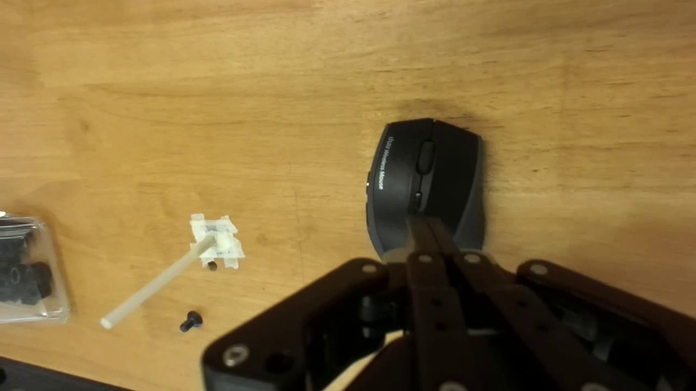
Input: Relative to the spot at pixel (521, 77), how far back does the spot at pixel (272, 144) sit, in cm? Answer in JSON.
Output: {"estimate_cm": 6.1}
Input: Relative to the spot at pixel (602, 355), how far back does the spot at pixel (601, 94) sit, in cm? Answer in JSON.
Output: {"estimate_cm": 10.0}
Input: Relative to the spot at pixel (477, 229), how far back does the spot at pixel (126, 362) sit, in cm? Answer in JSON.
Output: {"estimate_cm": 16.4}
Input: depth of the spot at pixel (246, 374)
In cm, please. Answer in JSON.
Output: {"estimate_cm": 8.1}
